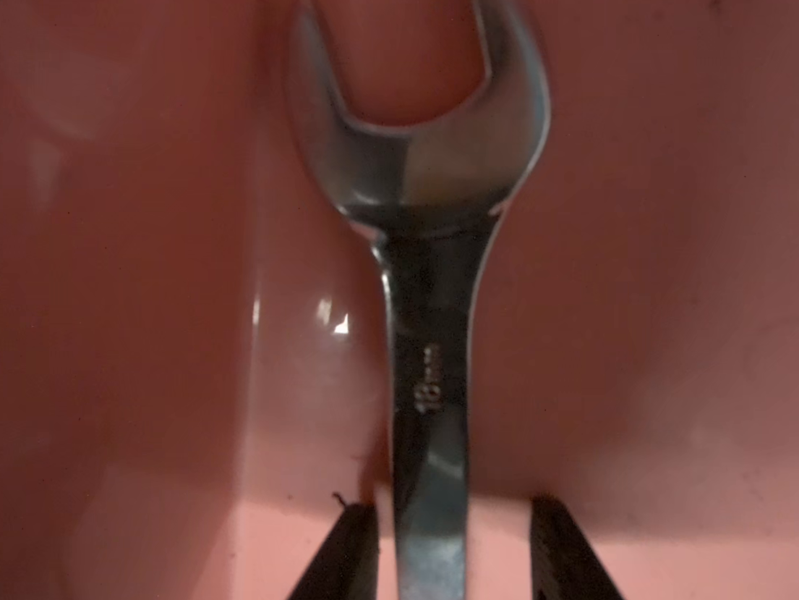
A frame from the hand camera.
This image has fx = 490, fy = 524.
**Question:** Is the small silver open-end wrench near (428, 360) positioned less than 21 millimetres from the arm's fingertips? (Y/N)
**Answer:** N.

